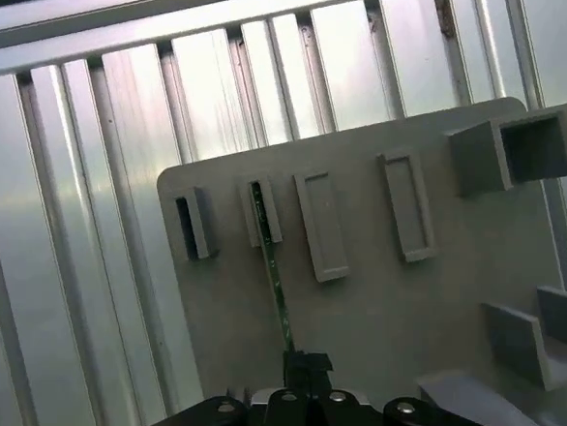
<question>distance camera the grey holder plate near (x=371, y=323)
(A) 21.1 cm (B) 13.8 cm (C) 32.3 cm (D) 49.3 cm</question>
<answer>(A) 21.1 cm</answer>
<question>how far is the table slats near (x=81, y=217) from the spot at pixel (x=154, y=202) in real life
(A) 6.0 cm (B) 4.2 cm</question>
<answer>(B) 4.2 cm</answer>
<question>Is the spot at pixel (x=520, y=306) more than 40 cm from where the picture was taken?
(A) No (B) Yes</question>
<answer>(A) No</answer>
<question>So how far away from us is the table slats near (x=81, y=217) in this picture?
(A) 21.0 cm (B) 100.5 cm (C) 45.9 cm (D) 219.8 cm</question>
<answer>(A) 21.0 cm</answer>
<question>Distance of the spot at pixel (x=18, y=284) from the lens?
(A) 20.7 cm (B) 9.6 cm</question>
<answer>(A) 20.7 cm</answer>
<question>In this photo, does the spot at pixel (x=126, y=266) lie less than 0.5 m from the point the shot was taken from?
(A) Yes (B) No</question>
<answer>(A) Yes</answer>
